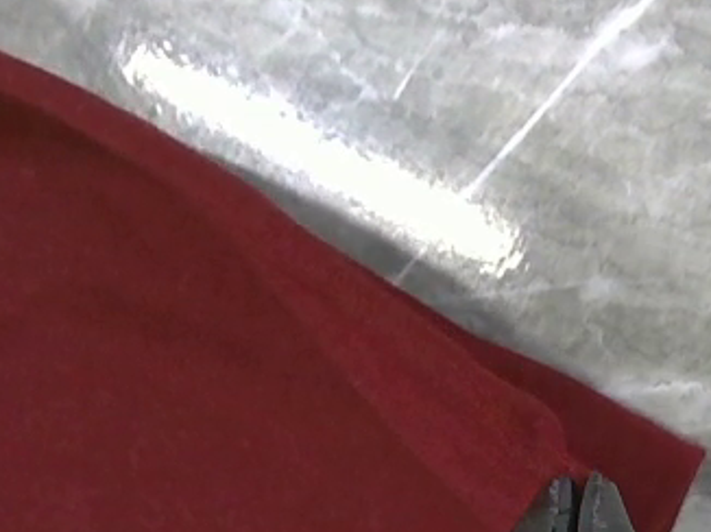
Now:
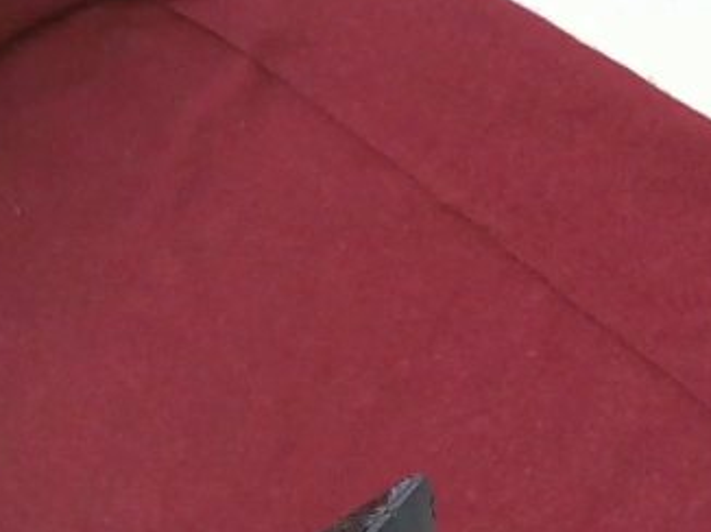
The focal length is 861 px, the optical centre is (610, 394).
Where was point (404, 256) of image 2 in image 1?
out of view
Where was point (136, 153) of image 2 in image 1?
out of view
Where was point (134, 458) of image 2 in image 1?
out of view
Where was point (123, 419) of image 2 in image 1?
out of view
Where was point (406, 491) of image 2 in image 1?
on the gripper
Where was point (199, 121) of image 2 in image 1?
out of view
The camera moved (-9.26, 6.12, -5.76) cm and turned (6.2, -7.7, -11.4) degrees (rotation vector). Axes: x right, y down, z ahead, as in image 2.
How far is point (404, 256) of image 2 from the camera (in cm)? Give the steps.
Match in image 1: out of view, so can't triangulate
Depth by eye ≈ 31.3 cm
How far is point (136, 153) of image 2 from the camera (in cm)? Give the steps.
Match in image 1: out of view, so can't triangulate
Depth by eye ≈ 33.9 cm
